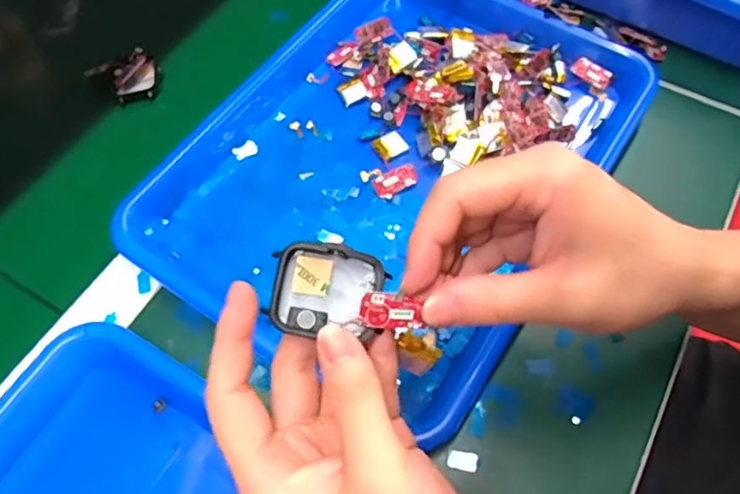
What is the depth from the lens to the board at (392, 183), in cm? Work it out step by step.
Edges: (375, 192), (416, 172)
Physical span parallel to the image plane ≈ 3.2 cm
Span in the image = √((416 - 375)² + (192 - 172)²) = 46 px
Focal length ≈ 580 px
Depth = focal length · physical span / span in the image = 580 · 3.2 / 46 = 40.3 cm
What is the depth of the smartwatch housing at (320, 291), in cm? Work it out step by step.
Edges: (272, 289), (382, 289)
Physical span parallel to the image plane ≈ 4.5 cm
Span in the image = 382 - 272 = 110 px
Depth = focal length · physical span / span in the image = 580 · 4.5 / 110 = 23.7 cm
